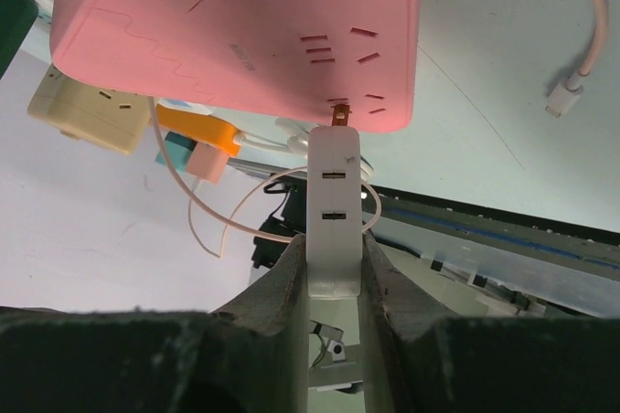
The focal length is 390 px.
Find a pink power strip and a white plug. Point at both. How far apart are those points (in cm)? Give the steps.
Pink power strip: pixel (281, 45), depth: about 11.3 cm
White plug: pixel (569, 89), depth: about 14.8 cm
Difference in the image plane: about 10.4 cm
Depth difference = 14.8 - 11.3 = 3.5 cm
Total distance = sqrt(difference in the image plane^2 + depth difference^2) = sqrt(10.4^2 + 3.5^2) = 11.0 cm
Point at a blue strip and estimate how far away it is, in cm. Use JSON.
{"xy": [518, 241], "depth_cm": 41.3}
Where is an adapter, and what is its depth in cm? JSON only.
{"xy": [101, 115], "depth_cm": 25.4}
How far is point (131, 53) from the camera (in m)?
0.116
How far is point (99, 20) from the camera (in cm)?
10.1
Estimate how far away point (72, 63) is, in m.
0.121
